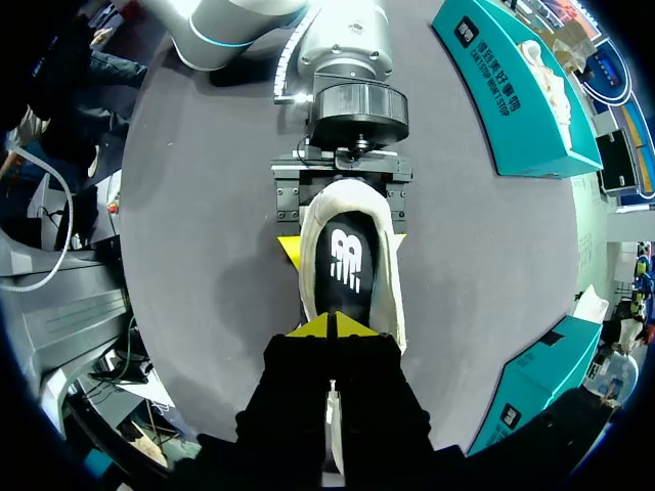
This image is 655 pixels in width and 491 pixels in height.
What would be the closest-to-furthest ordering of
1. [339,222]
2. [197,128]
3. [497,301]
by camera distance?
[339,222] → [197,128] → [497,301]

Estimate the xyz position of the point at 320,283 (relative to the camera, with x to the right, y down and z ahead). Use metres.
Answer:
(-0.011, 0.046, 0.203)

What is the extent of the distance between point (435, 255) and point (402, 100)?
0.195 meters

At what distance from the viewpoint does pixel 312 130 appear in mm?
142

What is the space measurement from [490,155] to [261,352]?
44.0cm

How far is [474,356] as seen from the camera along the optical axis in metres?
0.255

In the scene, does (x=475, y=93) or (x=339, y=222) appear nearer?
(x=339, y=222)

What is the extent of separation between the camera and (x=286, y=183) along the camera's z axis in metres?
0.186

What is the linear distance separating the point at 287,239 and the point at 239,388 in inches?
9.37

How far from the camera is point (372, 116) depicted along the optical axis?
11.3cm

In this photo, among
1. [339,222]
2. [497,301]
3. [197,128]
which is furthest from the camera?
[497,301]

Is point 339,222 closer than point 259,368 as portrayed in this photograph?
Yes

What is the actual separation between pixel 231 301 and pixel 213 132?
0.221m

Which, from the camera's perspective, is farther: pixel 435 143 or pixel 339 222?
pixel 435 143

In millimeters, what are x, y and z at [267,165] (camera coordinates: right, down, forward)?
(-77, -83, 240)

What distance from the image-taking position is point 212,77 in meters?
0.235

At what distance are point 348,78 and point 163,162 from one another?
271 millimetres

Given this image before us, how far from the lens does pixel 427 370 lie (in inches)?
9.83

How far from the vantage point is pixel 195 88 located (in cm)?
23.3

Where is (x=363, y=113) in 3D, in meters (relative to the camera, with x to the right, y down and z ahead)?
(0.018, -0.072, 0.112)

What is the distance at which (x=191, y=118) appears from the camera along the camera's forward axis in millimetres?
233

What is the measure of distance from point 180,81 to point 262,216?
302 mm

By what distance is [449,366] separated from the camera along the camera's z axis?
252 mm
